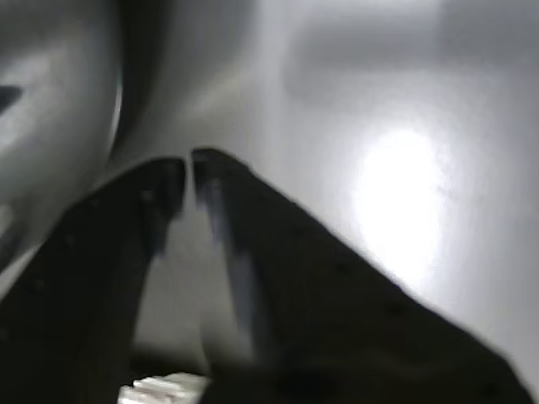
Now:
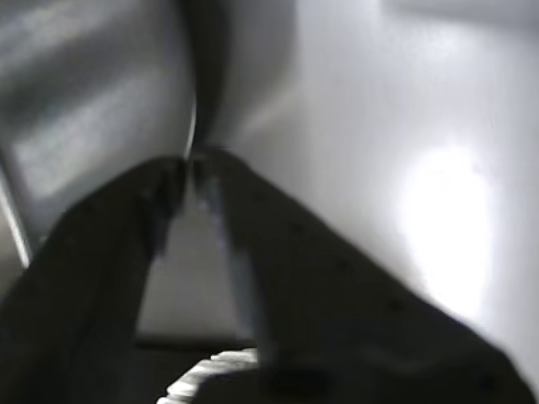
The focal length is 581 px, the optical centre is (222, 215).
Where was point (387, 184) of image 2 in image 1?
[359, 198]
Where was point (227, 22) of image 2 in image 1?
out of view
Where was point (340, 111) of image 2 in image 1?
[306, 103]
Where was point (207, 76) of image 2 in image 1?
[141, 48]
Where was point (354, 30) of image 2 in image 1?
[333, 1]
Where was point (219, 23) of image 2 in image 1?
out of view
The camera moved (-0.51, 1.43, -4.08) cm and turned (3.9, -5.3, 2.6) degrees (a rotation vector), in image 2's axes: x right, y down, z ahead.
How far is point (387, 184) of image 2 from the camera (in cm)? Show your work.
In image 1: (359, 198)
Lens distortion: too large to triangulate
Depth by eye ≈ 19.1 cm
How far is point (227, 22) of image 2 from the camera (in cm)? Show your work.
In image 1: out of view, so can't triangulate
Depth by eye ≈ 19.3 cm
